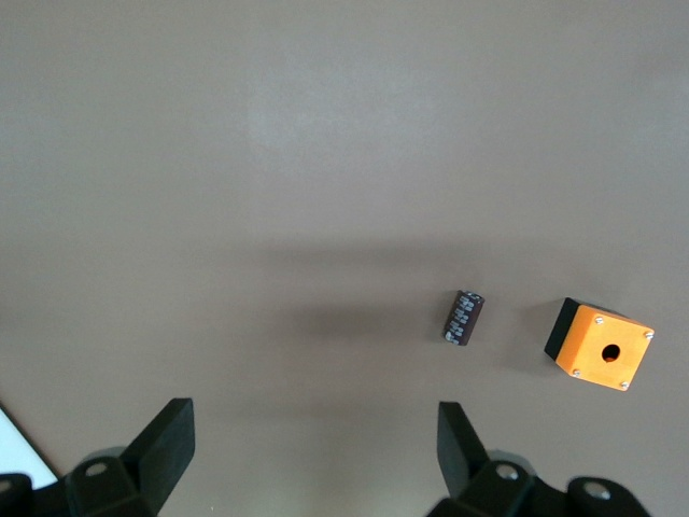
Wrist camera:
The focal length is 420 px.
> What's the camera's distance to the spot at (150,87) in centimetres? Number only.
46.1
> Give me the depth of the spot at (106,115). I need it in centimetres. Number only.
46.8
> In this picture, how far from the camera is the spot at (30,393) in centimetres? Number only.
54.1
